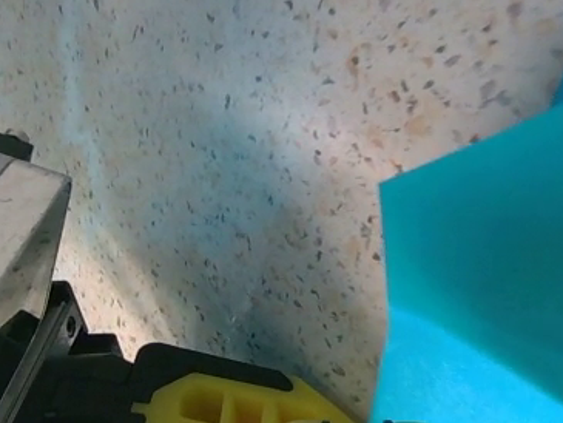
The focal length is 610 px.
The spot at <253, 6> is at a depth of 15 cm.
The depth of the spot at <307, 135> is 15 cm.
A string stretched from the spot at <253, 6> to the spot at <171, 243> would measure 9 cm.
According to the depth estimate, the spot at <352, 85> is 13 cm from the camera.
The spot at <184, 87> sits 18 cm from the camera.
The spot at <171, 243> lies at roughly 21 cm from the camera.
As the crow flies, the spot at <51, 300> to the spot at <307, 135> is 9 cm.
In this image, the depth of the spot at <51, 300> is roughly 17 cm.
